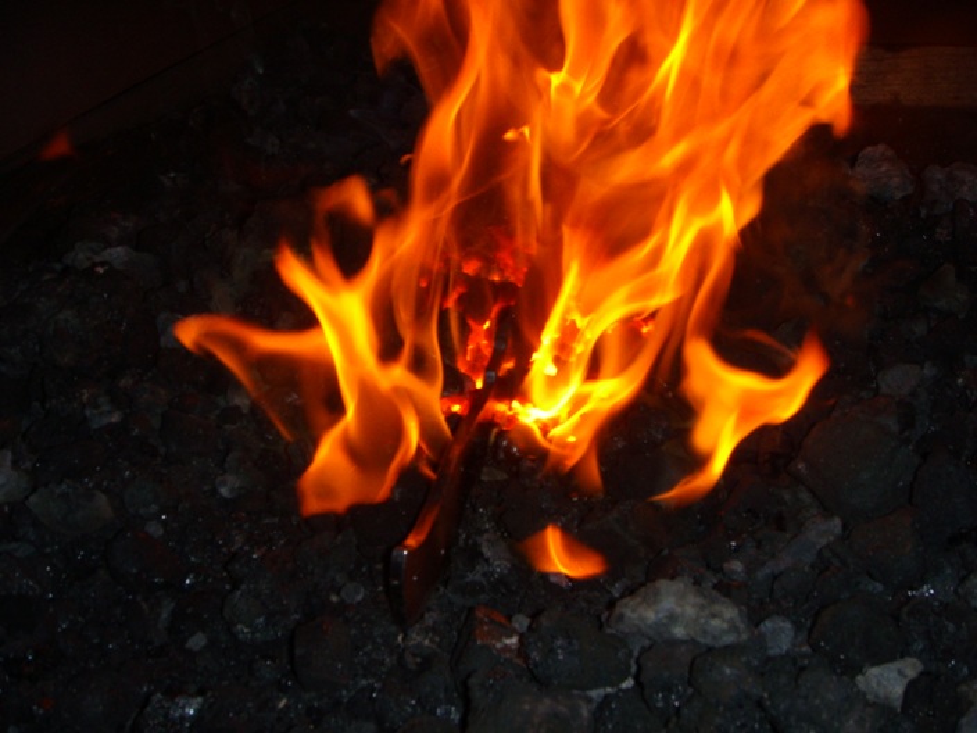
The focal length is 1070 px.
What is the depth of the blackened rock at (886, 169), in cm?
120.7
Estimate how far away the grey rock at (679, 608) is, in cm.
70.9
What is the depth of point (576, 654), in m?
0.660
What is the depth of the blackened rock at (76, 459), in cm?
83.6
